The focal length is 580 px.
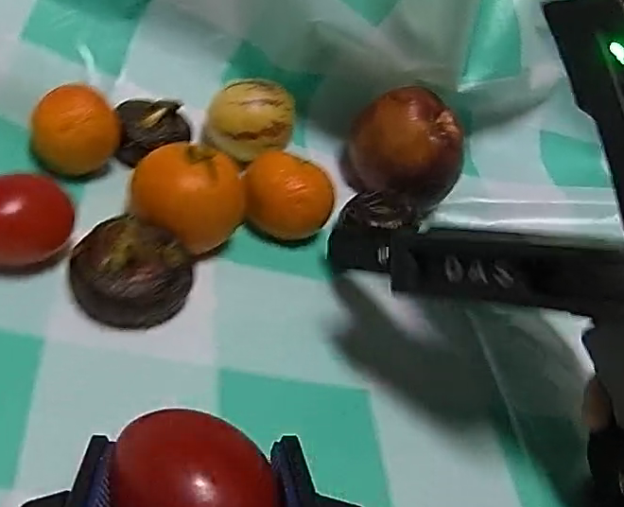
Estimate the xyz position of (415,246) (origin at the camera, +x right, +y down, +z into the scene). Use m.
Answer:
(0.033, -0.003, 0.182)

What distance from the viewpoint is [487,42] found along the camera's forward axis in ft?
1.007

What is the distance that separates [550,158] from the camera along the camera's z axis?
38.4 centimetres

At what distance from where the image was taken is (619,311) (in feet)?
0.475

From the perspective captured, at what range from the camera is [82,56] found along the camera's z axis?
0.273 meters

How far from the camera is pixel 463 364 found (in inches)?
9.59

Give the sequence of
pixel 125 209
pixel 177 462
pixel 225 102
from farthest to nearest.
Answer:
pixel 225 102, pixel 125 209, pixel 177 462

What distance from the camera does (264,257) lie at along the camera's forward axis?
0.808 feet

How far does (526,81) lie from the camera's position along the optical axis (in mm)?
348

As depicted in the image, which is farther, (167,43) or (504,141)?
(504,141)

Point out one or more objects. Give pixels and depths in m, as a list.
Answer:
- red tomato (197, 494): 0.100 m
- red apple (407, 144): 0.294 m
- yellow striped fruit (251, 120): 0.278 m

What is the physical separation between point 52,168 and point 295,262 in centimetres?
11.3

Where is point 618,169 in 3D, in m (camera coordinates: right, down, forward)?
(0.091, -0.026, 0.154)

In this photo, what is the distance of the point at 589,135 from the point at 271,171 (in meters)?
0.273

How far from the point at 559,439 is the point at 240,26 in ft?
0.865

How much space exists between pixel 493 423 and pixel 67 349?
0.542 feet

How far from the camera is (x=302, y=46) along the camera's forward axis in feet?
1.000
